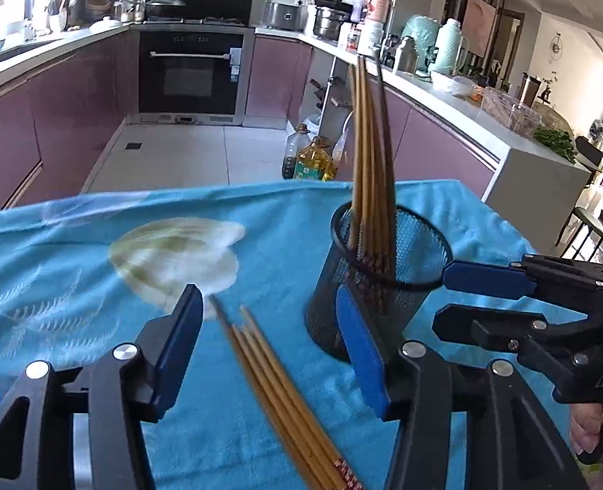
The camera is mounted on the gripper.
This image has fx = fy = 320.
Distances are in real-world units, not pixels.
Now find how far point (382, 188) is from point (259, 113). No need to be exact. Answer in a sentence.
=> A straight line from point (259, 113) to point (382, 188) would be 2323 millimetres long.
does the camera sit more than 100 millimetres from point (382, 188)
=> Yes.
Determine whether point (317, 447) or point (159, 458) is closer to the camera. Answer in a sentence.
=> Of point (159, 458) and point (317, 447), the one nearer the lens is point (159, 458).
How far off is point (259, 113) from whoever took this picture? No need to be exact. Tell me briefly.
=> From the lens, point (259, 113) is about 2296 millimetres away.
which one is more distant point (311, 411) or point (502, 274)
Answer in a sentence.
=> Between point (502, 274) and point (311, 411), the one that lies farther from the camera is point (311, 411).
how far away is point (362, 104) from the camera in this shot
No need to be exact. Tell me briefly.
=> Point (362, 104) is at a depth of 217 millimetres.
Any idea how far point (362, 104) is from point (317, 447)? No need to be exact. Tell me briefly.
=> The distance separating point (362, 104) and point (317, 447) is roughly 243 millimetres.
